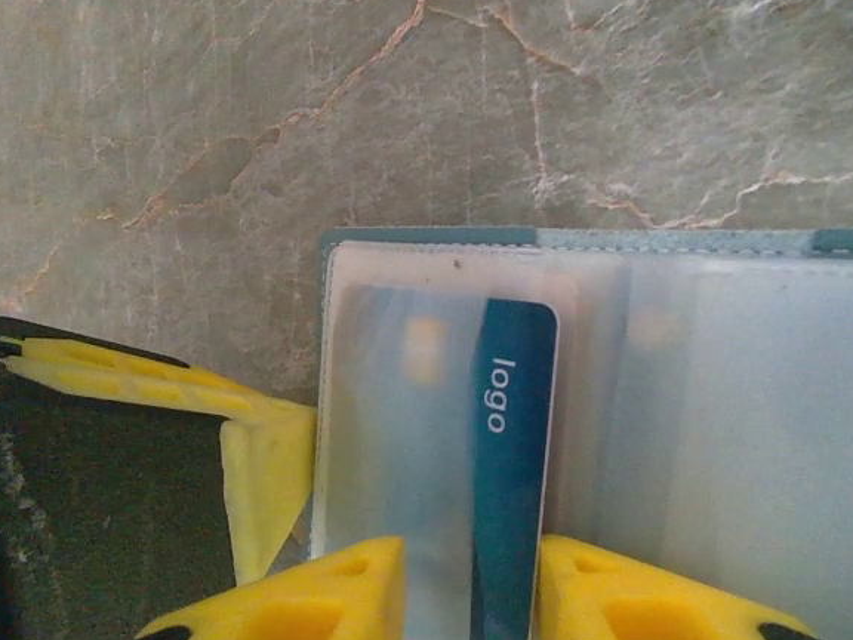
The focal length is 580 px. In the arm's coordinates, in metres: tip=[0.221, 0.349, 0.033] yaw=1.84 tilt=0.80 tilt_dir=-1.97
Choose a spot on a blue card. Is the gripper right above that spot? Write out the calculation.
Blue card: pixel (511, 440)
Going straight down, the gripper lands at: (496, 551)
Error right in the image: about 0.003 m
Error up in the image: about 0.020 m
Image right, in the arm's axes = (cos(yaw), sin(yaw)) = (cos(1.84), sin(1.84)) = (-0.266, 0.964)
Image up, in the arm's axes = (-sin(yaw), cos(yaw)) = (-0.964, -0.266)
Move = error right * image right + error up * image up = 0.003 * (-0.266, 0.964) + 0.020 * (-0.964, -0.266) = (-0.020, -0.002) m
New position = tip + move = (0.221, 0.349) + (-0.020, -0.002) = (0.201, 0.347) m
Distance to move = sqrt((-0.020)^2 + (-0.002)^2) = 0.02010 m
Lined up (within 0.02 m)? 0.02010 >= 0.02, so no
